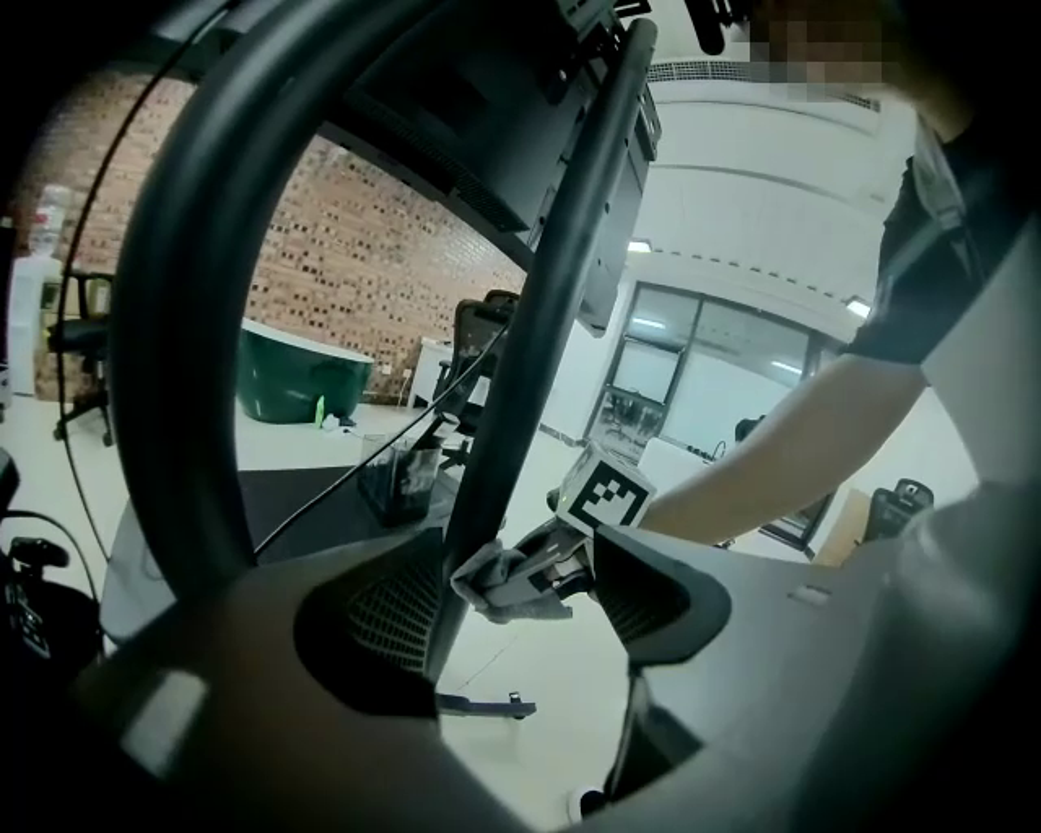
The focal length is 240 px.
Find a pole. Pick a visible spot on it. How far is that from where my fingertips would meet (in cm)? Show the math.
Where the fingertips would meet: pixel (534, 524), depth ≈ 11.0 cm
Pole: pixel (545, 324), depth ≈ 18.9 cm
Ahead = object depth - fingertip depth = 18.9 - 11.0 = 7.9 cm
Right of the fingertips ≈ 1.4 cm
Down from the fingertips ≈ -12.3 cm
Distance = √(ahead² + right² + down²) = √(7.9² + 1.4² + (-12.3)²) = 14.7 cm
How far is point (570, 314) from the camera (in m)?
0.194
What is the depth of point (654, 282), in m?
3.202
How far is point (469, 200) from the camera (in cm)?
21.2
